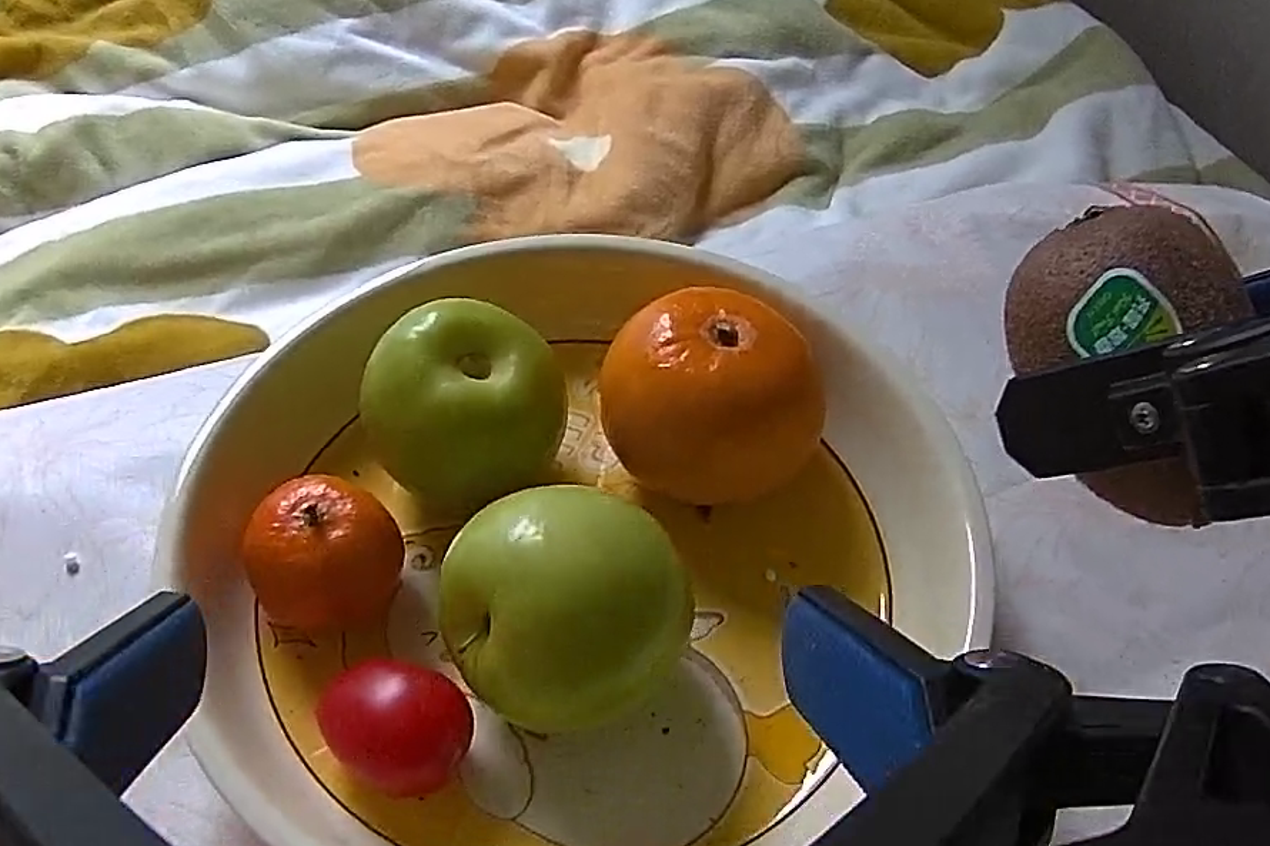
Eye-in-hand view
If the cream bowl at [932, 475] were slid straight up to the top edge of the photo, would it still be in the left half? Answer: no
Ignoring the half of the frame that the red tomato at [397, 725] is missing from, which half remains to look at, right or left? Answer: left
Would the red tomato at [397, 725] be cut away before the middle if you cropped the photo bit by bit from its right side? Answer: no
